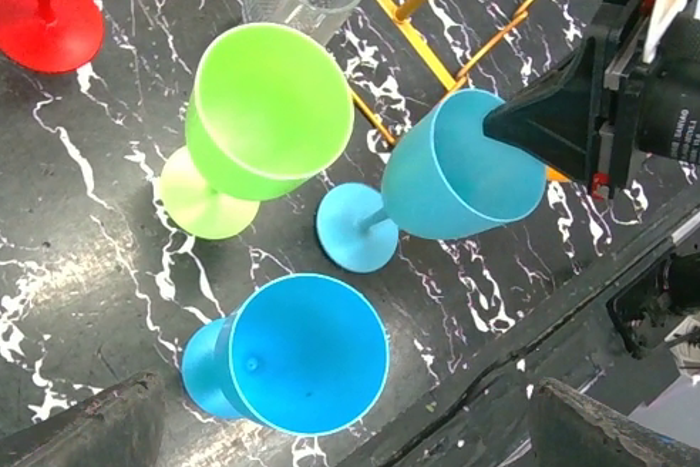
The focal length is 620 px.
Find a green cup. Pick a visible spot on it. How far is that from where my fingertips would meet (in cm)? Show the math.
Where the fingertips would meet: pixel (343, 386), depth ≈ 14.9 cm
Green cup: pixel (269, 116), depth ≈ 36.5 cm
Forward = object depth - fingertip depth = 36.5 - 14.9 = 21.6 cm
Right of the fingertips ≈ -4.7 cm
Down from the fingertips ≈ -13.5 cm
Straight-line distance = sqrt(forward^2 + right^2 + down^2) = sqrt(21.6^2 + (-4.7)^2 + (-13.5)^2) = 25.9 cm
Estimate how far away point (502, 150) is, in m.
0.379
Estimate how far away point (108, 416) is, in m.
0.118
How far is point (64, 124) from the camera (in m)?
0.424
